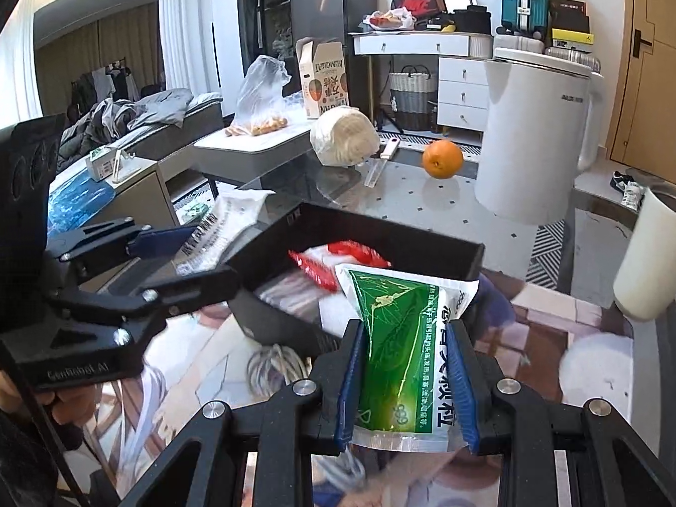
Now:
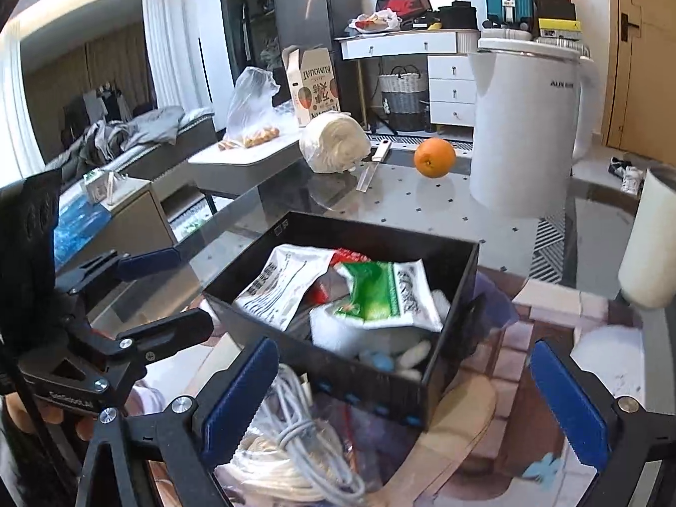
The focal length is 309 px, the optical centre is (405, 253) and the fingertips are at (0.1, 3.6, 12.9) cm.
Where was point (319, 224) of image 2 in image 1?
[328, 216]
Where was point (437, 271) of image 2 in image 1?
[441, 269]
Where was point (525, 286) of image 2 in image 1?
[523, 290]
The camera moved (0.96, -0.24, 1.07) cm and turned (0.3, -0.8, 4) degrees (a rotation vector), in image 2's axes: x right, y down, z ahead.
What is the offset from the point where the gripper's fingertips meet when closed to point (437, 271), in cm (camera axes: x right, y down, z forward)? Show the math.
Match in image 1: (441, 269)
Lens distortion: small
Without the rotation = (441, 269) rotated by (-0.3, 0.8, -4) degrees = (446, 268)
Disparity in x = 446 − 437 = 9 px, too small to triangulate
Depth by eye ≈ 24.5 cm
Right of the camera = (x − centre x) × depth ÷ focal length = (437 − 405) × 24.5 ÷ 309 = 2.5 cm
Down from the camera = (y − centre y) × depth ÷ focal length = (271 − 253) × 24.5 ÷ 309 = 1.4 cm
From the fingertips = (right, down, depth) − fingertips = (2.5, 1.4, 24.5) − (0.1, 3.6, 12.9) = (2.4, -2.2, 11.6) cm
Between the fingers? no
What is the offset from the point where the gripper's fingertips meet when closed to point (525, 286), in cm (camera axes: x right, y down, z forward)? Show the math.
Match in image 1: (523, 290)
Lens distortion: small
Without the rotation = (523, 290) rotated by (-0.3, 0.8, -4) degrees = (530, 283)
Disparity in x = 530 − 525 = 5 px, too small to triangulate
Depth by eye ≈ 28.2 cm
Right of the camera ≈ 11.6 cm
Down from the camera ≈ 3.2 cm
From the fingertips = (right, down, depth) − fingertips = (11.6, 3.2, 28.2) − (0.1, 3.6, 12.9) = (11.5, -0.4, 15.3) cm
Between the fingers? no
